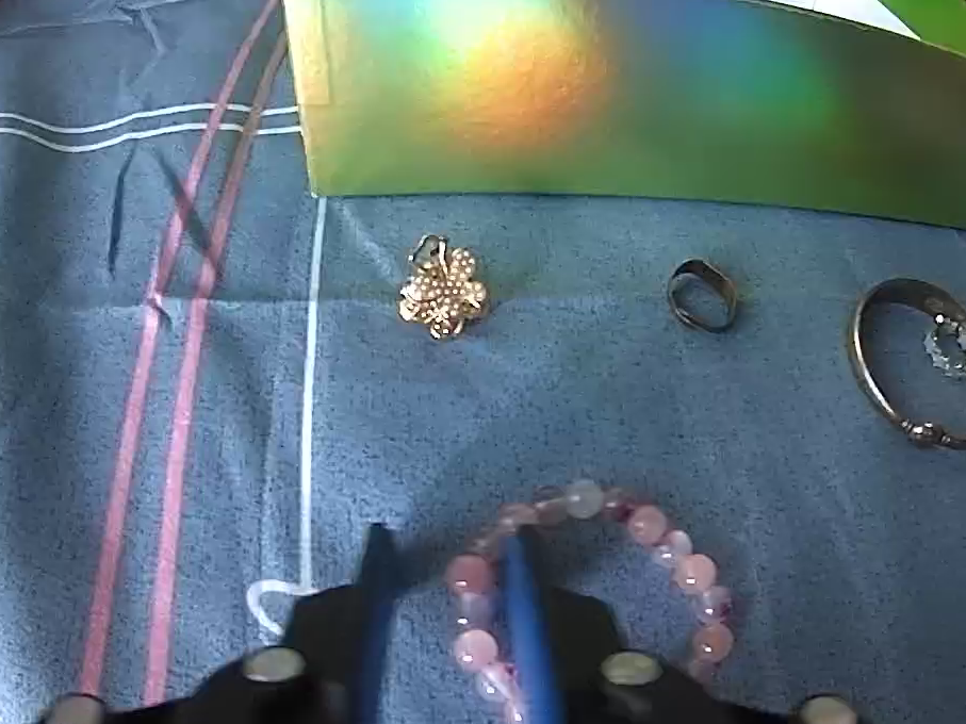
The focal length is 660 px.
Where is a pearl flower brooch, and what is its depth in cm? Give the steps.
Position in the image: (443, 301)
Edge pixels: (408, 272), (487, 311)
Span in the image = √((487 − 408)² + (311 − 272)²) = 88 px
Real span ≈ 2.1 cm
Distance from the camera = focal length × real span / span in the image = 660 × 2.1 / 88 = 15.8 cm
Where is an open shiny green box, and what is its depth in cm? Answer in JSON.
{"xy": [661, 108], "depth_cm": 16.4}
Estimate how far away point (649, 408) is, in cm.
15.1
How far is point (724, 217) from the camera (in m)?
0.192
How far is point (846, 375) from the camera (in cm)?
15.8
